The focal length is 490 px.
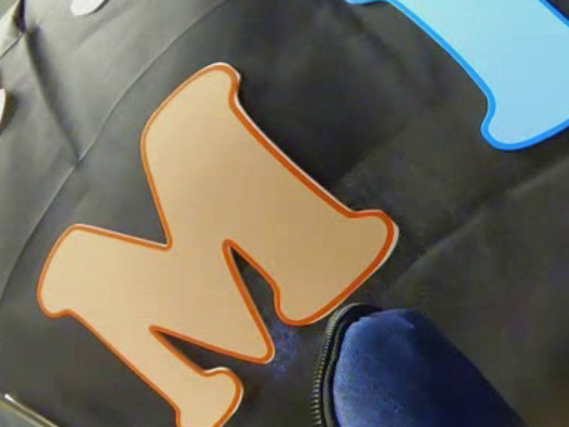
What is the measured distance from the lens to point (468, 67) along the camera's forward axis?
1.179ft

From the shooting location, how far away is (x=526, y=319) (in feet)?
1.169

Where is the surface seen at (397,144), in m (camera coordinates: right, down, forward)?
(0.088, -0.065, 0.384)

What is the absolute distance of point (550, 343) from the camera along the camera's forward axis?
35.2cm

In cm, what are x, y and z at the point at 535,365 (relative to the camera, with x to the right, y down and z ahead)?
(22.3, 15.4, 36.0)

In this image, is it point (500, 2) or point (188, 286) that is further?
point (188, 286)

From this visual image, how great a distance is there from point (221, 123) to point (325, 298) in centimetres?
20.8

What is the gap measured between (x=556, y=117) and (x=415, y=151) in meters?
0.118

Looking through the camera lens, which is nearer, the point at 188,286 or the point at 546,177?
the point at 546,177

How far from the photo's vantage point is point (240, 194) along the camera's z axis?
0.435 metres

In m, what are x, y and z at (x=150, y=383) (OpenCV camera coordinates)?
(-0.167, 0.191, 0.499)

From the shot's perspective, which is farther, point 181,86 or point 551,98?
point 181,86

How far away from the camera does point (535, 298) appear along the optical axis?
351 mm

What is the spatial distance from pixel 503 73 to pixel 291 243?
0.238 meters

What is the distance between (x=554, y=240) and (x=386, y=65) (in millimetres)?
224

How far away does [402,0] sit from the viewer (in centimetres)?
38.3

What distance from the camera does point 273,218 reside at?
1.395 feet

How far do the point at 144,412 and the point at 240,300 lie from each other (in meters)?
0.227

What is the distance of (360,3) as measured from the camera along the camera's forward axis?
0.400m

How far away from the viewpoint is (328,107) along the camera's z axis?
1.331 feet

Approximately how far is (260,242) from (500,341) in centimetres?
24.0
